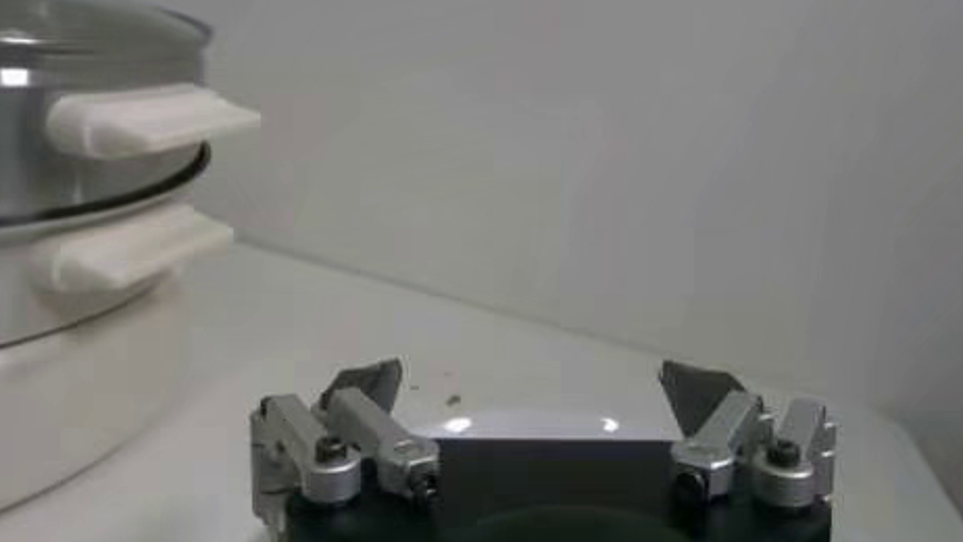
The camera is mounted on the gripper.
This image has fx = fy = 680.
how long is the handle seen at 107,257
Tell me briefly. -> Around 8.8 cm long.
